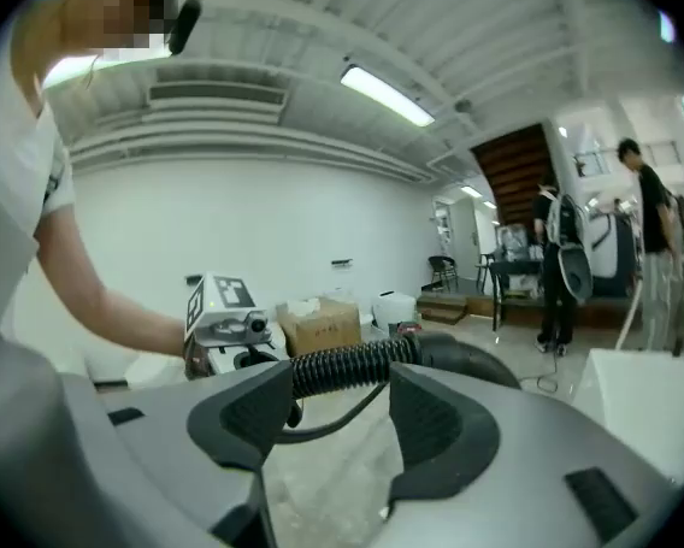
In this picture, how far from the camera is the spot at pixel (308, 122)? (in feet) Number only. 6
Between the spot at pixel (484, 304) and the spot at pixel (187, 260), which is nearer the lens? spot at pixel (187, 260)
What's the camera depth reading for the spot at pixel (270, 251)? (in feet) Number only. 7
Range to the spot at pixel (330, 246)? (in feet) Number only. 8
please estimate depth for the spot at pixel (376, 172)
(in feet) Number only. 10
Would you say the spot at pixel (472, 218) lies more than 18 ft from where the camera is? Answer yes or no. no
